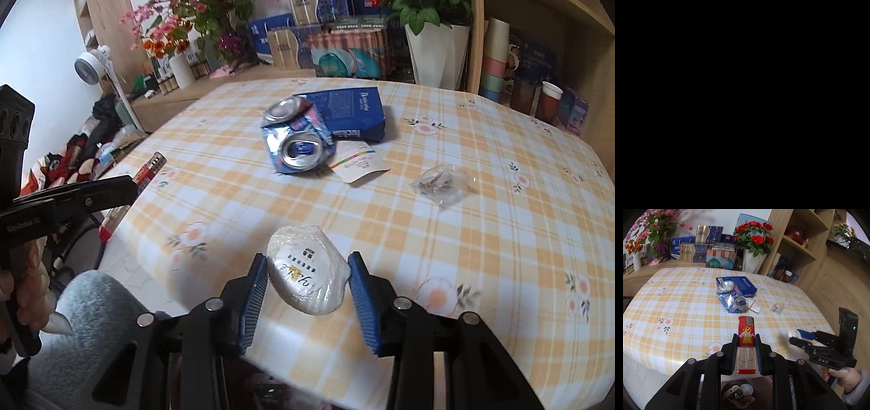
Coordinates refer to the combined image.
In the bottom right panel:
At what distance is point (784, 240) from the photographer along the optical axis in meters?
0.579

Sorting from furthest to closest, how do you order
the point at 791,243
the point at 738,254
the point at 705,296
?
the point at 738,254 → the point at 791,243 → the point at 705,296

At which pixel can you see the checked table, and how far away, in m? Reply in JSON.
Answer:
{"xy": [677, 304], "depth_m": 0.267}

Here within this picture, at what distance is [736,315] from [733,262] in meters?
0.421

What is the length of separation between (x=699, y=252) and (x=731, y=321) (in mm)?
651

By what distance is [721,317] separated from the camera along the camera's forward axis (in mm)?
292

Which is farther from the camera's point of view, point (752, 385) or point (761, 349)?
point (752, 385)

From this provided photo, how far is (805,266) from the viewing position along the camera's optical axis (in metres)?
0.710

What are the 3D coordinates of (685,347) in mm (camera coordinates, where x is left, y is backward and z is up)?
(149, -189, -88)

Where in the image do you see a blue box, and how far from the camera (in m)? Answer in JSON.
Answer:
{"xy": [743, 285], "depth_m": 0.392}

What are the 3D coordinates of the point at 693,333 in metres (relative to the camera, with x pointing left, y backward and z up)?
(0.141, -0.223, -0.059)

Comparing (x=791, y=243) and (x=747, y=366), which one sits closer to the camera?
(x=747, y=366)

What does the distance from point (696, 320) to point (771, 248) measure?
650mm

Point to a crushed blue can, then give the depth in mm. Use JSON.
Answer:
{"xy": [731, 300], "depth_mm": 315}

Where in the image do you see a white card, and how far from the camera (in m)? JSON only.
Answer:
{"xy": [756, 307], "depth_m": 0.354}

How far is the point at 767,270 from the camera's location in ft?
2.083

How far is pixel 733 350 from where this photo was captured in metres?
0.086

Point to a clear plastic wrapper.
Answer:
(777, 307)

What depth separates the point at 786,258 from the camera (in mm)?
874

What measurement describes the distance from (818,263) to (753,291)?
75.6 centimetres

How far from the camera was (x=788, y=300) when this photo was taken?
20.16 inches

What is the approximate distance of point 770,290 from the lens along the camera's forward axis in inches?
20.56
